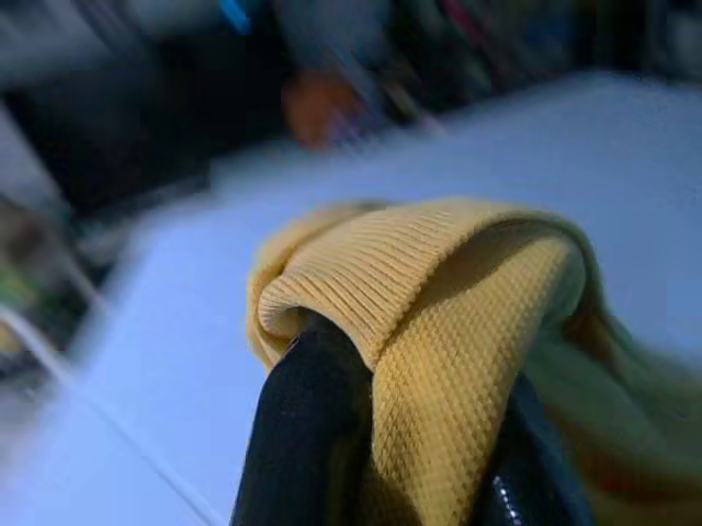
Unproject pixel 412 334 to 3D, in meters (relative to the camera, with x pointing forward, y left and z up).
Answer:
(0.060, -0.008, -0.010)

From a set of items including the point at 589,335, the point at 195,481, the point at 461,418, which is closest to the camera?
the point at 461,418

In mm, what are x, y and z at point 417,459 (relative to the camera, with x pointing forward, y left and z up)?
(54, -7, -24)

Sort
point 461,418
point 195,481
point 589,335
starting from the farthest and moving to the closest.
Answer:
1. point 195,481
2. point 589,335
3. point 461,418

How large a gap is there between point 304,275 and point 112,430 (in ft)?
1.106

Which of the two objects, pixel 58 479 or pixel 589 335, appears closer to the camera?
pixel 589 335

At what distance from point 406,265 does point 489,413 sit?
0.077 ft

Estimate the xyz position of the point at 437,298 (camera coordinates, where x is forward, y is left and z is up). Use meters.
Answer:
(0.063, -0.011, -0.005)

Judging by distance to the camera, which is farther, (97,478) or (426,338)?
(97,478)

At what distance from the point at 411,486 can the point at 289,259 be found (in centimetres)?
5.8

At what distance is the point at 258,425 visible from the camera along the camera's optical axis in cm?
6.0

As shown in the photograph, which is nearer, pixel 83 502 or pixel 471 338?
pixel 471 338

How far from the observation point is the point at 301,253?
8.9cm

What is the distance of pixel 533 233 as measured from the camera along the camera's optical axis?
74 mm

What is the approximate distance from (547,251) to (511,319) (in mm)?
17

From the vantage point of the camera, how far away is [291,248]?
0.331 ft

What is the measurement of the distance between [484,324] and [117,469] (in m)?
0.329

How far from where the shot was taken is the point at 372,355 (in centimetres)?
6.0

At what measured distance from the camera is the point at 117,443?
1.063 feet

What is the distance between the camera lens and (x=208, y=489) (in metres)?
0.267

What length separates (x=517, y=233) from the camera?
0.240ft

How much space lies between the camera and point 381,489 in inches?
2.19
